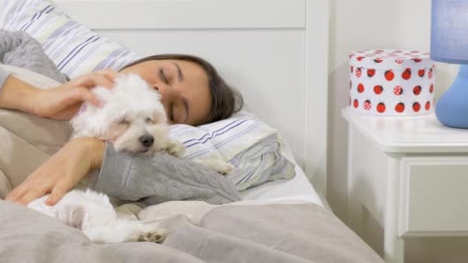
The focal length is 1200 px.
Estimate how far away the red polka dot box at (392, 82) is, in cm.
278.9
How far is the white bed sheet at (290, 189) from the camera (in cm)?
248.3
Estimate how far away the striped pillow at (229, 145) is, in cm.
250.0
